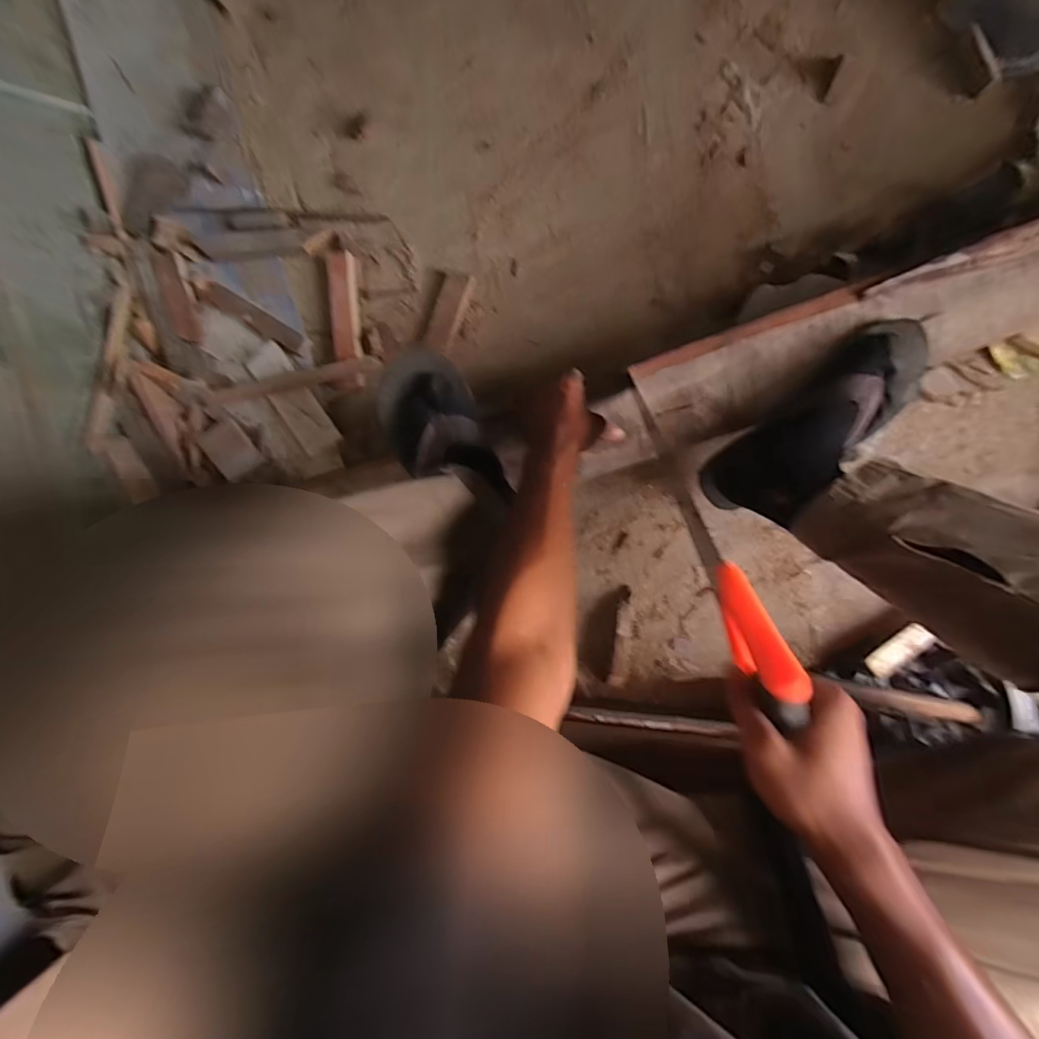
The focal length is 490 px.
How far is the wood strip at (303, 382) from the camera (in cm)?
72.3
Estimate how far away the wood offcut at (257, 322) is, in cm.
72.4
